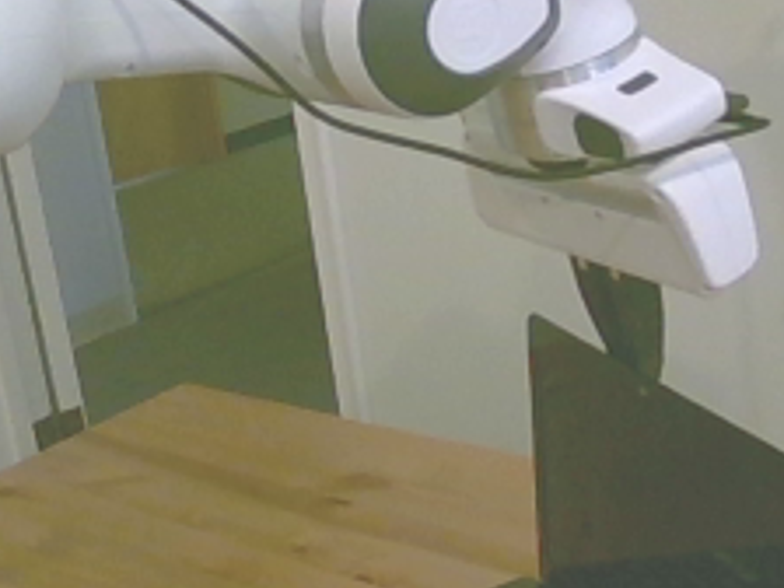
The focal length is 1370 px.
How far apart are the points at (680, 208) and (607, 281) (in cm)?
11.6
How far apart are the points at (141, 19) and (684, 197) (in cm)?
27.2
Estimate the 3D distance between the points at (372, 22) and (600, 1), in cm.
13.5
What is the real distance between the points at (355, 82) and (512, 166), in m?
0.18
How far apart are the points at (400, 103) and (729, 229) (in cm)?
17.8
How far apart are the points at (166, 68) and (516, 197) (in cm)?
22.7
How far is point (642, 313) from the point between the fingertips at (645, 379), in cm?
5.7
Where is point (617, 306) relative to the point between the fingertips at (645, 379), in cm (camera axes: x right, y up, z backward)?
-2.2, 4.5, 3.4
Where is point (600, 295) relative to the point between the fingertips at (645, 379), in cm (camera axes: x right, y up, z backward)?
-3.0, 5.0, 2.4
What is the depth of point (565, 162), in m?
0.71
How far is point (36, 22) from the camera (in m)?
0.50
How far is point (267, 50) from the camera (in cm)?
67.2
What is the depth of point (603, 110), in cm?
66.4
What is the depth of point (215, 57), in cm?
68.3
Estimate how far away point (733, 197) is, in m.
0.67
